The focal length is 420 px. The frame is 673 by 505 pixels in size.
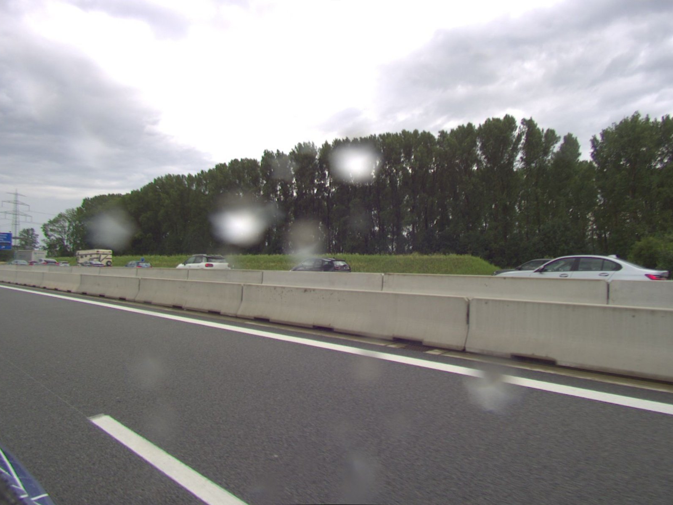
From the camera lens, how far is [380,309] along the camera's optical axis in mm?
7660

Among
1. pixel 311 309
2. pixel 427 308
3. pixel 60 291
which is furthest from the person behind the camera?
pixel 60 291

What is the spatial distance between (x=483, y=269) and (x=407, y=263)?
10094 millimetres

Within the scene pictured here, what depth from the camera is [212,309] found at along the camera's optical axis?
11241mm

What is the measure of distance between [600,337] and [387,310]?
3333mm

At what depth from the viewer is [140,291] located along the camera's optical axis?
1447 centimetres

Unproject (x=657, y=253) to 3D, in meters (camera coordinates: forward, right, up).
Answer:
(52.84, 40.61, -0.11)

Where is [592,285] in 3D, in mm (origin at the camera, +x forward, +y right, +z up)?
(9244, 5660, -721)

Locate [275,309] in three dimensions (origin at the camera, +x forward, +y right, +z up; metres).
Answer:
(9.56, -1.38, -1.27)

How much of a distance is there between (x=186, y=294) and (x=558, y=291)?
9917 millimetres

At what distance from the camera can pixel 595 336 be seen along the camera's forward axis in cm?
536

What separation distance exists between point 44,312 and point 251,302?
664 centimetres

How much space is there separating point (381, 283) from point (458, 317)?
6478mm

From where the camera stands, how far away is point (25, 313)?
481 inches

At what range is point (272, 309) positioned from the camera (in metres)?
9.68

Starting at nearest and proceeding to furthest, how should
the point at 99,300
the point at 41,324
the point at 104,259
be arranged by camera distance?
1. the point at 41,324
2. the point at 99,300
3. the point at 104,259

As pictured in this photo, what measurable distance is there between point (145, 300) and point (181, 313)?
2.75m

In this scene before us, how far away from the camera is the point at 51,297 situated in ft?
56.5

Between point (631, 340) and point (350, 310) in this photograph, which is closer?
point (631, 340)

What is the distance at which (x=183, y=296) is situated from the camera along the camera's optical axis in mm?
12521

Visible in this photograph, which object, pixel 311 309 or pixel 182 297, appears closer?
pixel 311 309

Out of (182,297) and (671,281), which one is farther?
(182,297)

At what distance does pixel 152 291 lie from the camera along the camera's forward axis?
45.5 feet
